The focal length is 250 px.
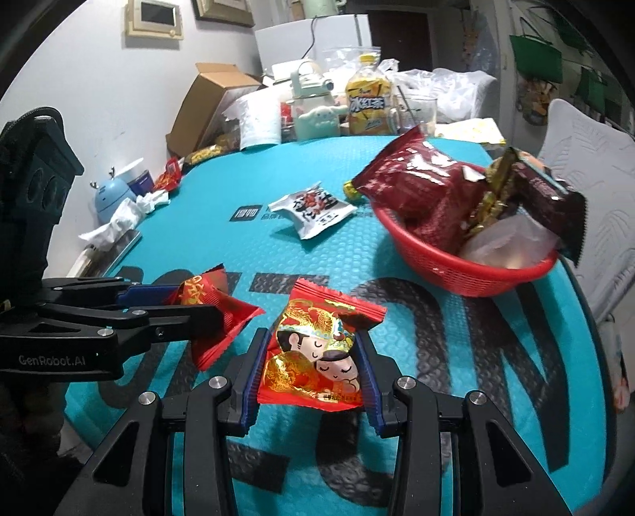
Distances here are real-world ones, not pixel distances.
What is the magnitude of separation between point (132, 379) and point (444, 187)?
0.30m

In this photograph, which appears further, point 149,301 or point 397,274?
point 397,274

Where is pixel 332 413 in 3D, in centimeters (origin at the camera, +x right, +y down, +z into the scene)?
(1.0, 9.5, 12.9)

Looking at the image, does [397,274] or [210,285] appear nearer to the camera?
[210,285]

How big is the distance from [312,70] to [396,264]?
440mm

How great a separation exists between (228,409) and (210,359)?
59mm

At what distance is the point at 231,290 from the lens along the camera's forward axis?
0.717ft

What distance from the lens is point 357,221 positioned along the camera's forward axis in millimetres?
268

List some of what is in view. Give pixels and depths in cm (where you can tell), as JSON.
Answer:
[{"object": "cartoon couple", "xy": [318, 350], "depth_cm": 9.7}, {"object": "red plastic mesh basket", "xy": [450, 274]}]

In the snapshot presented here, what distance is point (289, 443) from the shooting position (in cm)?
11.6

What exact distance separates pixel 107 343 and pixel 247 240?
0.22 metres

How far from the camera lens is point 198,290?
0.436 ft

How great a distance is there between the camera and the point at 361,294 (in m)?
0.20

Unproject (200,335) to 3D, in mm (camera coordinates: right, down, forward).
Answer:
(-63, 41, 116)

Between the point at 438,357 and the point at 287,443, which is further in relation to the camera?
the point at 438,357

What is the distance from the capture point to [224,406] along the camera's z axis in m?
0.07

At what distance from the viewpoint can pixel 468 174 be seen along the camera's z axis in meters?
0.18

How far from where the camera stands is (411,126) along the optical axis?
42.1cm
